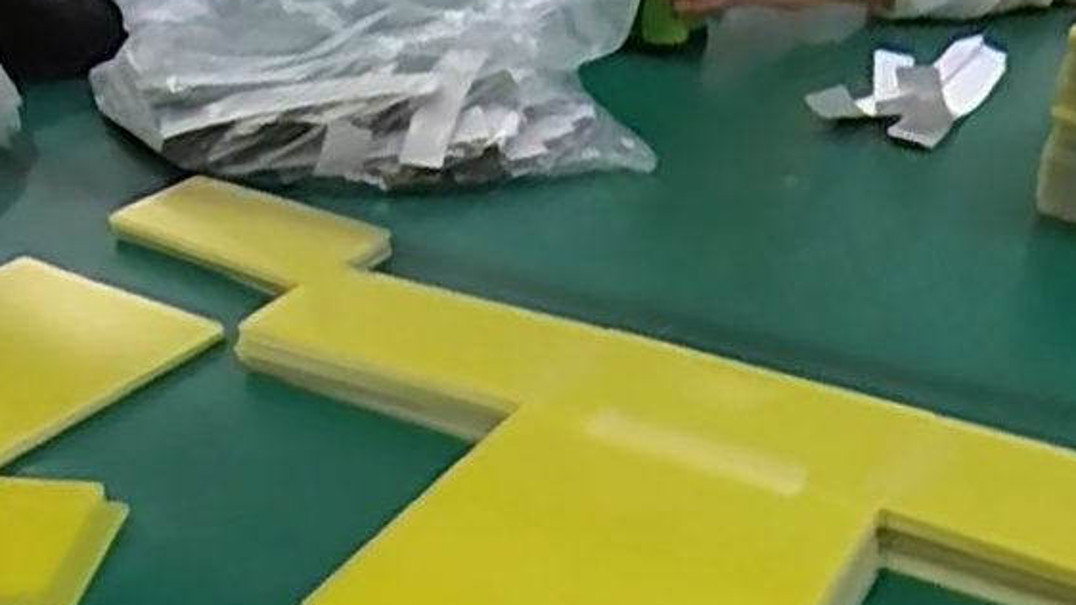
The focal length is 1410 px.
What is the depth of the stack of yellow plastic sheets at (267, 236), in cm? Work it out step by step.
Edges: (139, 200), (368, 268)
True size ≈ 12.8 cm
Size in pixels = √((368 - 139)² + (268 - 200)²) = 239 px
Depth = focal length × true size / size in pixels = 1410 × 12.8 / 239 = 75.5 cm
